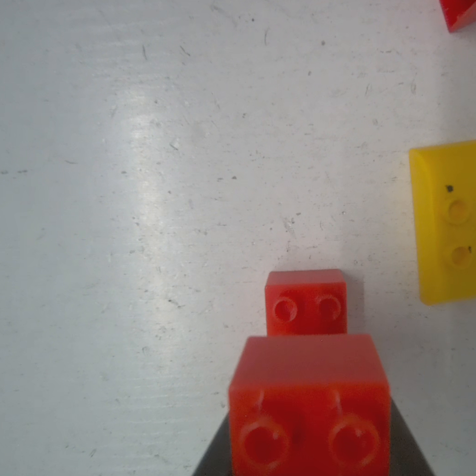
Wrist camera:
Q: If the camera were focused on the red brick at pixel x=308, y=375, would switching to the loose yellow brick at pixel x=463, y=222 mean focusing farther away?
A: yes
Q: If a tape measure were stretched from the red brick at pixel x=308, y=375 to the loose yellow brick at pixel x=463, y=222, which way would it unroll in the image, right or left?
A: right
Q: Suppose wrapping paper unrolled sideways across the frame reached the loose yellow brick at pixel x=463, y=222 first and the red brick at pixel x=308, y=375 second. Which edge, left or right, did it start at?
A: right
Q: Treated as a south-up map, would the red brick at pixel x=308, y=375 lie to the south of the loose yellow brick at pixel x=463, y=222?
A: no
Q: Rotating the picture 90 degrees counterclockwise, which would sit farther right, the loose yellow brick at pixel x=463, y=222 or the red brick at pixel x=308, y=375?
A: the red brick
